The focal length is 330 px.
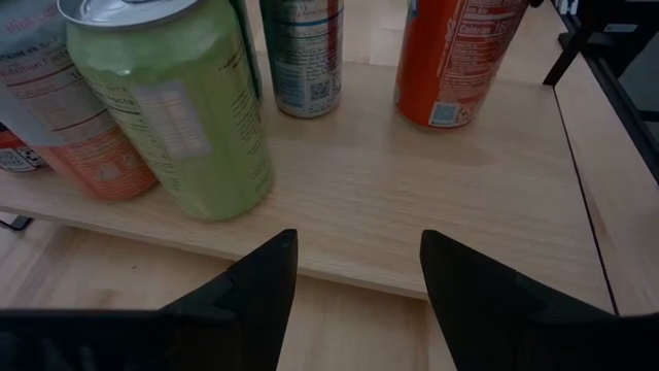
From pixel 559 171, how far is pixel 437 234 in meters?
0.18

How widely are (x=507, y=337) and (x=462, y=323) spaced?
17 millimetres

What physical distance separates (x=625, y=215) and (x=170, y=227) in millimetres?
318

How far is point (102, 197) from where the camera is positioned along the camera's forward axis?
0.670 ft

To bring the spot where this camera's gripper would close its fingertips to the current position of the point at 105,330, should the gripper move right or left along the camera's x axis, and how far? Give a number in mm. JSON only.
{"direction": "left", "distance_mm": 34}

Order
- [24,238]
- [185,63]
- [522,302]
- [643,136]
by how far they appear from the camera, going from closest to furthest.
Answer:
[522,302] < [185,63] < [24,238] < [643,136]

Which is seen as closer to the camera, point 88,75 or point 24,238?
point 88,75

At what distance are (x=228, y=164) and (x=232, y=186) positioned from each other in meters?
0.02

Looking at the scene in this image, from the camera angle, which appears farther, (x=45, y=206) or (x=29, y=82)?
(x=45, y=206)

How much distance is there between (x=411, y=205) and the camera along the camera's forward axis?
0.21m

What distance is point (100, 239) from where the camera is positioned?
0.24 m

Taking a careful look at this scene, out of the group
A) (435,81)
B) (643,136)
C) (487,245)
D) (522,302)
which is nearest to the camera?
(522,302)

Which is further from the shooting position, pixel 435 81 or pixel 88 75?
pixel 435 81

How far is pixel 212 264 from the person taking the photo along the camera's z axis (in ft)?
0.75

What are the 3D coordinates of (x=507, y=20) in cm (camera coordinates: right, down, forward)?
(9.5, -9.1, 17.9)

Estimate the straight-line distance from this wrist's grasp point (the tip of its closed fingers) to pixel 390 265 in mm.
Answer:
82

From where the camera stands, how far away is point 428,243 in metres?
0.10

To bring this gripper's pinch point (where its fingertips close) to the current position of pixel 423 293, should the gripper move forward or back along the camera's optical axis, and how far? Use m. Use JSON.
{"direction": "forward", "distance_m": 0.072}

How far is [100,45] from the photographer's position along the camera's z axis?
4.61 inches

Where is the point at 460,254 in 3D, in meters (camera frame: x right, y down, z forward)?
(0.033, 0.017, 0.085)

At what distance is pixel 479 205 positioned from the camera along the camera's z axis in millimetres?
211

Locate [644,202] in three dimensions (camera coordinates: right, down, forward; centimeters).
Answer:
(23.7, 1.0, 25.0)

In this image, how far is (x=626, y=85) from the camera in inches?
13.27

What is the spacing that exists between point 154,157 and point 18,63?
0.197 ft

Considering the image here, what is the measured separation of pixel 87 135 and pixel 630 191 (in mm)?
368

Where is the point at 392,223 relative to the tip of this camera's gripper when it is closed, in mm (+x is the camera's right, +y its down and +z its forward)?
(27, 2, 94)

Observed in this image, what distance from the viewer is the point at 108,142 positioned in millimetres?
175
